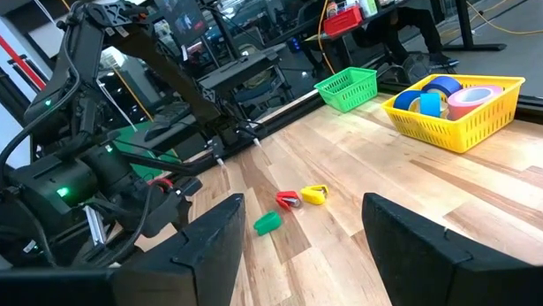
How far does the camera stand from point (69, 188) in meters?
0.310

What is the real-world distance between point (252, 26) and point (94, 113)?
3371 mm

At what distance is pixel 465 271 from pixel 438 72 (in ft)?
6.461

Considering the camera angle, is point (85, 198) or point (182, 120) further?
point (182, 120)

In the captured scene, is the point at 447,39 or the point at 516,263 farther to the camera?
the point at 447,39

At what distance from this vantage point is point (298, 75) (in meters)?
3.684

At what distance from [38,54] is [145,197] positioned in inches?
130.88

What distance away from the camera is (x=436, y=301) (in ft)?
0.207

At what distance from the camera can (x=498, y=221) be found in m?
0.259

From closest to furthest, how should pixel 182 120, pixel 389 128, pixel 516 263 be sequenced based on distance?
pixel 516 263, pixel 389 128, pixel 182 120

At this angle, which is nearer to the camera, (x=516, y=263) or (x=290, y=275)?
(x=516, y=263)

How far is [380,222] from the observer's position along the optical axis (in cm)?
8.8

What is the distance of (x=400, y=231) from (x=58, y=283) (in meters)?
0.075

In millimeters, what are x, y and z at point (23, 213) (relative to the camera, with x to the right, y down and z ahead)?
(-256, 62, 300)

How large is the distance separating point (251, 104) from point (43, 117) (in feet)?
10.149

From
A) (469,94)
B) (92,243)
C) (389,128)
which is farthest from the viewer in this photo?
(92,243)

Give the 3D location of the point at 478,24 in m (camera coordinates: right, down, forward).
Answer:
(2.474, -1.533, 3.299)

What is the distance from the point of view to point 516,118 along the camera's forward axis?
36.6 cm

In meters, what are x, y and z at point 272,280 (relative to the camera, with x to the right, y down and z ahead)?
(0.001, 0.148, 0.330)

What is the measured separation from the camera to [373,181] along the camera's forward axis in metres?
0.396

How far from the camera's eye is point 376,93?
2.134 feet

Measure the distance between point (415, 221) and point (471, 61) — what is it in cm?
324.1

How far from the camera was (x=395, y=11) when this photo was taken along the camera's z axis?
2610 mm
